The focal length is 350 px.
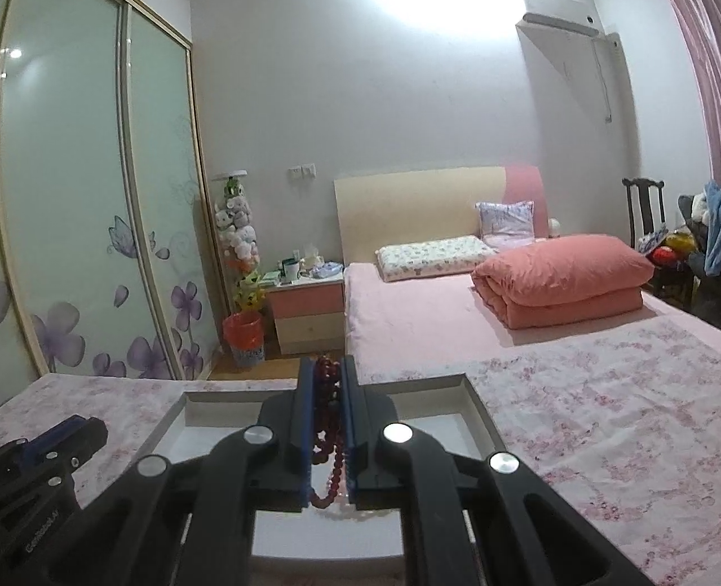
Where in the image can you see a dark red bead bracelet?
(323, 454)

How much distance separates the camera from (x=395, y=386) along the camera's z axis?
36.7cm

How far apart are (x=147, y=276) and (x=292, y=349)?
1020 mm

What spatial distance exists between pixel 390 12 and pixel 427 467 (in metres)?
2.751

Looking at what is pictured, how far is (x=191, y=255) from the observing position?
6.356 ft

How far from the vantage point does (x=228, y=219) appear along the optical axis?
205.3cm

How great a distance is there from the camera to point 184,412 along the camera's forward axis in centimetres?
35.7

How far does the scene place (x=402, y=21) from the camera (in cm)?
191.6

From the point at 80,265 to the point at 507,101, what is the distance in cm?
273.3

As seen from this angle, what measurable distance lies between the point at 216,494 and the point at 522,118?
274.6 centimetres

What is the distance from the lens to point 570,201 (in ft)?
7.490

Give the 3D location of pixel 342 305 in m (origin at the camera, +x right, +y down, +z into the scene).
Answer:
(-0.107, 0.074, 2.071)

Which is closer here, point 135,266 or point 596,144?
point 135,266

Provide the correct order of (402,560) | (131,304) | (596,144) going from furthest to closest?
(596,144)
(131,304)
(402,560)

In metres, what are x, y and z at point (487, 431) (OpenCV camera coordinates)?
(0.119, 0.127, 0.286)

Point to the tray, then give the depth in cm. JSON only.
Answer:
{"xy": [478, 412], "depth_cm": 31.5}

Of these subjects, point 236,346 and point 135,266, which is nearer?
point 135,266

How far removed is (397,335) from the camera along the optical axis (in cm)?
127.2

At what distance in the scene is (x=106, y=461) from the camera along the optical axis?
277mm
